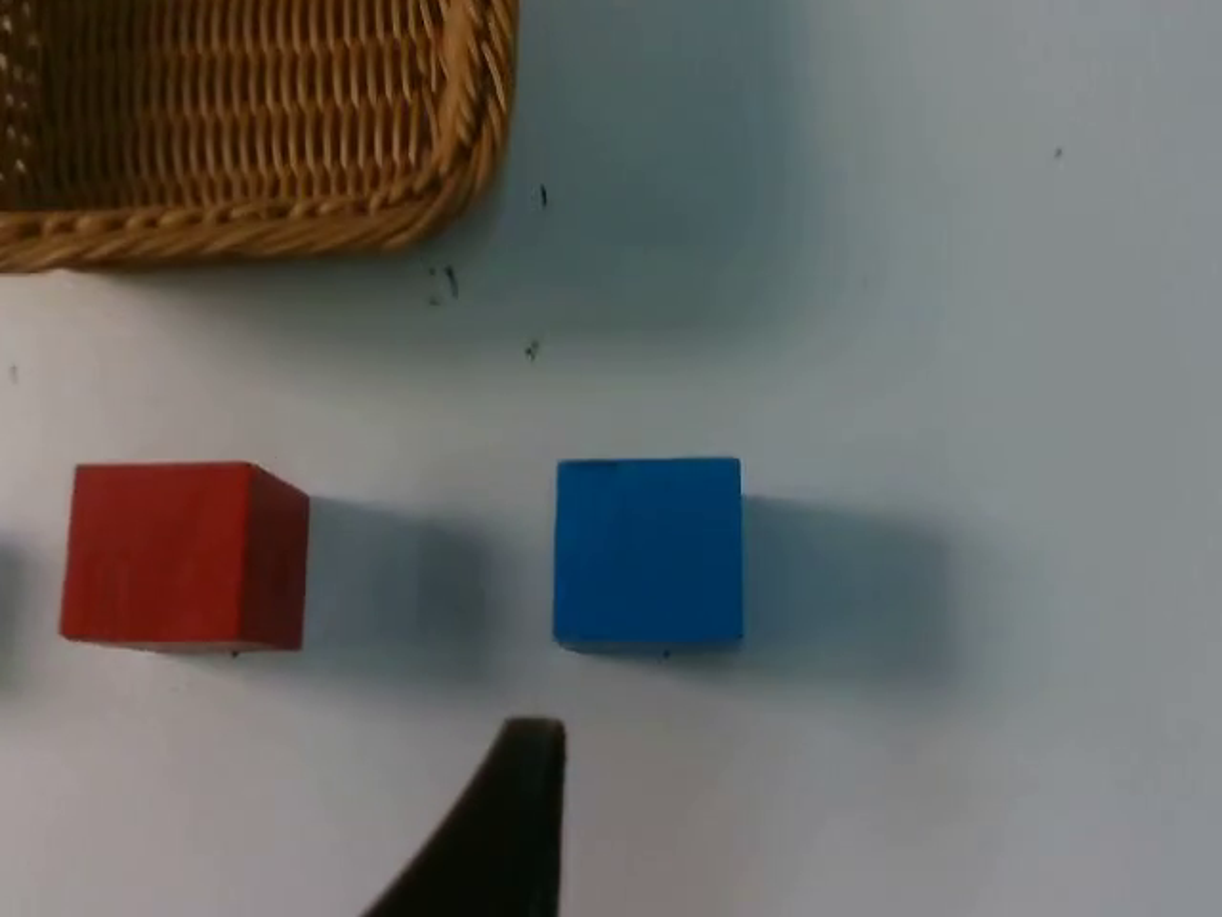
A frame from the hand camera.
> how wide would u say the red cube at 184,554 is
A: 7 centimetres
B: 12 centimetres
A: 7 centimetres
